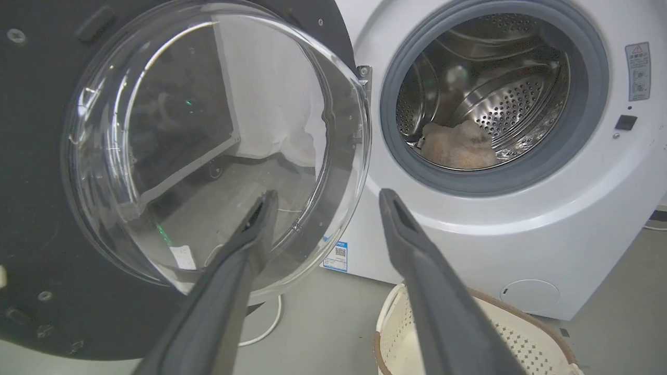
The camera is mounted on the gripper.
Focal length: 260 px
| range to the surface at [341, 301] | 0.67 m |
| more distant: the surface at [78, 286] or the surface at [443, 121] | The surface at [443, 121] |
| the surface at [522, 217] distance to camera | 0.48 m |
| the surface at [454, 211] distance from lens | 0.52 m |
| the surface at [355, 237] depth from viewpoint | 0.63 m |
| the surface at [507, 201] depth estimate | 0.48 m |
